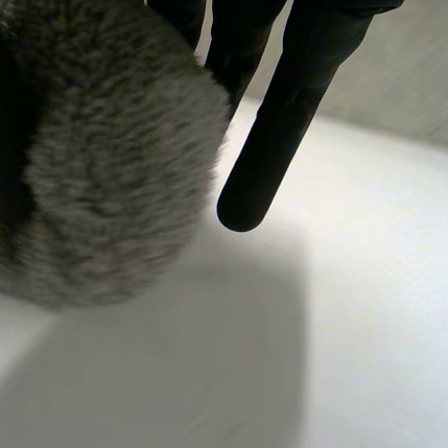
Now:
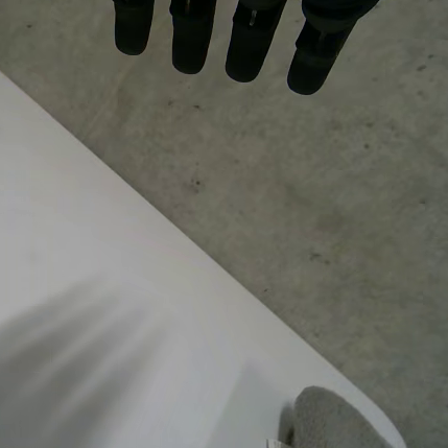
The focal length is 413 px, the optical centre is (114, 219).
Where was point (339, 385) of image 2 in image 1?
out of view
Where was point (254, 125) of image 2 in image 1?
out of view
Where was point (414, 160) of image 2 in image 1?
out of view
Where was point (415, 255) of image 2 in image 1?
out of view
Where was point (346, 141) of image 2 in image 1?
out of view
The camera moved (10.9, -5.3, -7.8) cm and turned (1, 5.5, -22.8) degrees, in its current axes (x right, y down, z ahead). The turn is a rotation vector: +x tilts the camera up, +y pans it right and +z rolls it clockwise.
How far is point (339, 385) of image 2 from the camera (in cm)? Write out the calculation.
Same point in image 1: out of view, so can't triangulate
Depth: about 55.6 cm
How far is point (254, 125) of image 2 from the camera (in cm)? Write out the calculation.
Same point in image 1: out of view, so can't triangulate
Depth: about 60.3 cm
